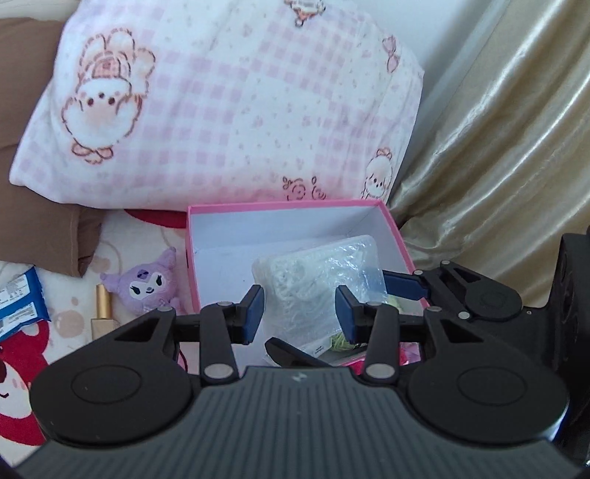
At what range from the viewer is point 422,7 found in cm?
44.4

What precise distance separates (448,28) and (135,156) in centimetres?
77.6

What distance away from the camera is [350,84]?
15.26 inches

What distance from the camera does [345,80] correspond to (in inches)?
14.98

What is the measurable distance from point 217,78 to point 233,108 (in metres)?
0.046

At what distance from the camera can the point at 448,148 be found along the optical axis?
57.4 centimetres

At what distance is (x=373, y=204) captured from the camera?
411 mm

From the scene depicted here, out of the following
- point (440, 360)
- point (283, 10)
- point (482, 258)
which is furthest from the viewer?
point (482, 258)

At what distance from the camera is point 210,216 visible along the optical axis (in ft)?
1.013

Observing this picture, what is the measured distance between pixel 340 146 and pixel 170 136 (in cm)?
26.0

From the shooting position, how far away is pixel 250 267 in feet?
1.290

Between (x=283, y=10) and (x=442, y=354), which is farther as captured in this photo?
(x=283, y=10)

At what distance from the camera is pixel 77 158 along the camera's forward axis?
218mm

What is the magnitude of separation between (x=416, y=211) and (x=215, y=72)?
634mm

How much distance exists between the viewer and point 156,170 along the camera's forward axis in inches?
11.34

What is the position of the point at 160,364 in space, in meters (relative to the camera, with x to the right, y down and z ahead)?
(-0.035, 0.035, 0.058)

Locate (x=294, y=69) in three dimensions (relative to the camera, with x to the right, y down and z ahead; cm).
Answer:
(-0.4, -21.6, 33.5)

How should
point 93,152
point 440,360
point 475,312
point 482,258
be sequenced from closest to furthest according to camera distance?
1. point 440,360
2. point 475,312
3. point 93,152
4. point 482,258

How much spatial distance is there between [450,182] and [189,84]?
64.9 centimetres

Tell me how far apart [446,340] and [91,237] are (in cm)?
39.9

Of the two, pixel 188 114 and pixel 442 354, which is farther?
pixel 188 114

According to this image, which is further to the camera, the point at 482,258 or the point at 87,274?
the point at 482,258

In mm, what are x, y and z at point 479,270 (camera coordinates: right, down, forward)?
(456, 109, 579)
